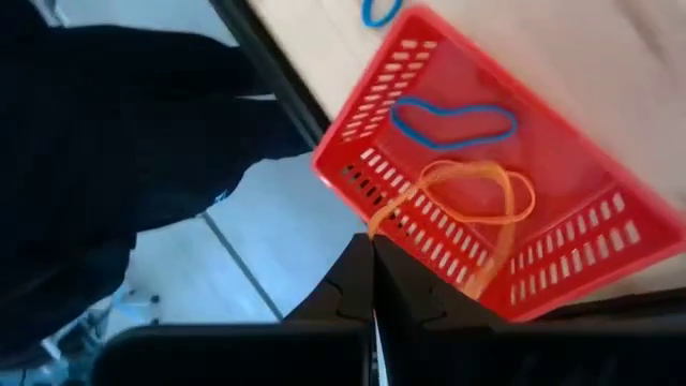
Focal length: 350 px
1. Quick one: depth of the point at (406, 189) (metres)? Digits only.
0.248
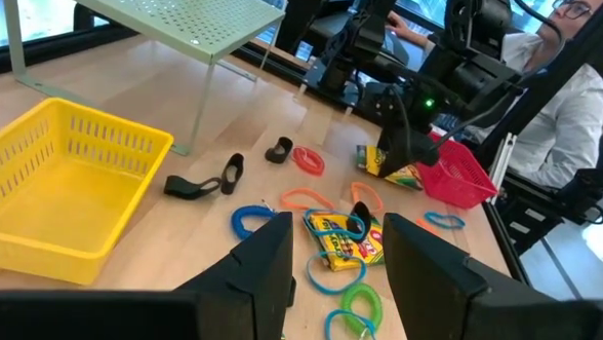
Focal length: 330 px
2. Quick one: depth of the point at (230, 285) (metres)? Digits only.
0.061
